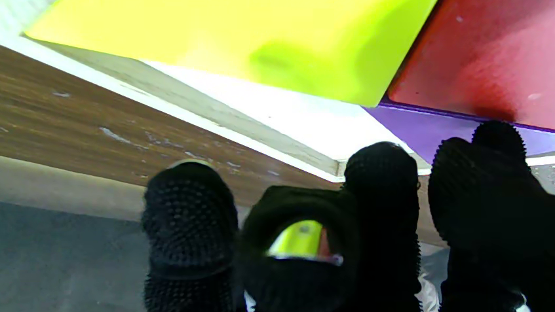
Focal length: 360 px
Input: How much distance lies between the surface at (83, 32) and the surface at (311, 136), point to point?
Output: 10.0 centimeters
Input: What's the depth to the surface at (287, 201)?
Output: 7.7 centimeters
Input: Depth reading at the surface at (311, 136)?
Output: 17.4 centimeters
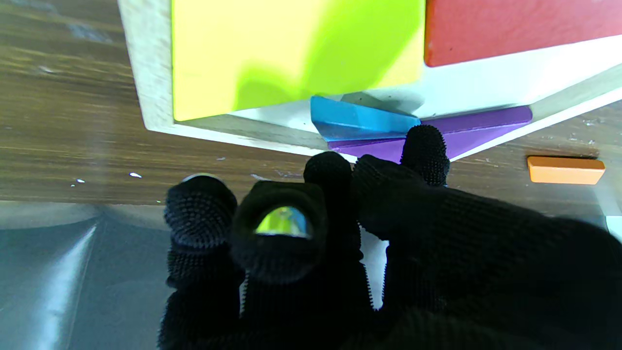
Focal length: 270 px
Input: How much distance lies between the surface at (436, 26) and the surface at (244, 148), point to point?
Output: 12.5 centimeters
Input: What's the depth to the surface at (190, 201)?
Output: 8.3 centimeters
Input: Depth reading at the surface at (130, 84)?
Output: 10.1 centimeters
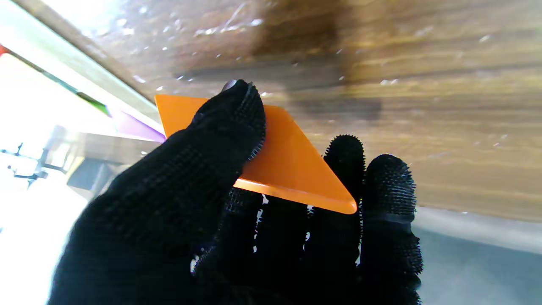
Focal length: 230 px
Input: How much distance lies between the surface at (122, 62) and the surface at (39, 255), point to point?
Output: 80.5 centimeters
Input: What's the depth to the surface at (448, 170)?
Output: 15.3 centimeters
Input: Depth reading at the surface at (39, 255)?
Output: 62.2 centimeters
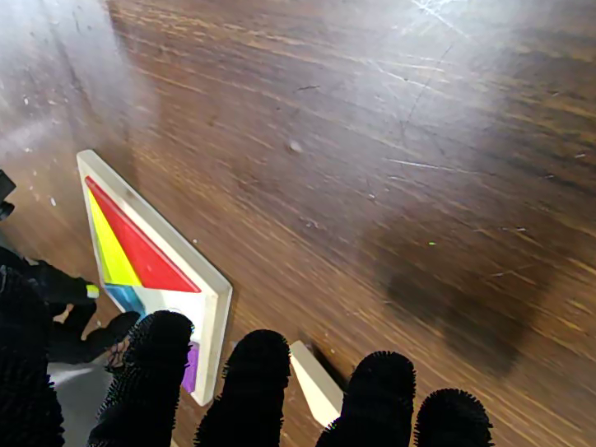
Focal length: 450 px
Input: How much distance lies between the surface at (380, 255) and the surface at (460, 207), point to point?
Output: 3.7 centimeters
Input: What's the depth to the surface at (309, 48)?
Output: 16.2 centimeters
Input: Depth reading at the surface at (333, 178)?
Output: 17.8 centimeters
